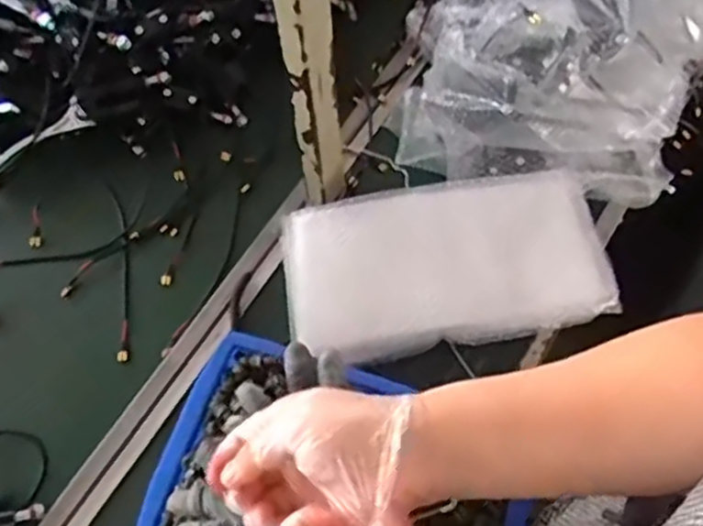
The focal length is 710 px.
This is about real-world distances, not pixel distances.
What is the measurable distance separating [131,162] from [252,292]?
22.7 cm

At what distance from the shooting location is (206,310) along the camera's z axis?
2.491 feet

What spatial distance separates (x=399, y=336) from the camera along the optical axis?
27.93 inches

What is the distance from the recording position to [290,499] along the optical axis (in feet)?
1.35

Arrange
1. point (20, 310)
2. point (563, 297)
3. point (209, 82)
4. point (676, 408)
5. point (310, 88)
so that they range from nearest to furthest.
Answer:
1. point (676, 408)
2. point (310, 88)
3. point (563, 297)
4. point (20, 310)
5. point (209, 82)

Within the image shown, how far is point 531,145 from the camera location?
29.62 inches

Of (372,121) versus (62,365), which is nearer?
(62,365)

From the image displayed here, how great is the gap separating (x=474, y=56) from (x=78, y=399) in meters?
0.54

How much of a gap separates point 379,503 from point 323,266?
1.230ft

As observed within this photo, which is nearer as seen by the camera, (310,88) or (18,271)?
(310,88)

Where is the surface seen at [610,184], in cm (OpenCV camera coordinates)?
(28.5, -8.6, 78.2)

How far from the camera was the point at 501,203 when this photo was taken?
2.387 feet

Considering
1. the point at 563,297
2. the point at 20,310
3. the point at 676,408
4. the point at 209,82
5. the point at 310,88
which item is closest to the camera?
the point at 676,408

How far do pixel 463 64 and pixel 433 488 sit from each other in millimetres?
484

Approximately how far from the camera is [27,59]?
2.663 ft

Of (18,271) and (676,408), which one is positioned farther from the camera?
(18,271)

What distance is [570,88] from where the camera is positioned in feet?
2.51

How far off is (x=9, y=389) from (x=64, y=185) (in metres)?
0.24

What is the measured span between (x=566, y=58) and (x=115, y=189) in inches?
20.31

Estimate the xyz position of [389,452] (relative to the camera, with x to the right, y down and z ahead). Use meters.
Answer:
(0.019, 0.097, 0.363)

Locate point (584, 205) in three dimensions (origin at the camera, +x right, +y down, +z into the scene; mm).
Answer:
(243, -60, 744)

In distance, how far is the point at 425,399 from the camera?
375 millimetres

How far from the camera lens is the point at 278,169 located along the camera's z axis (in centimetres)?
83.1
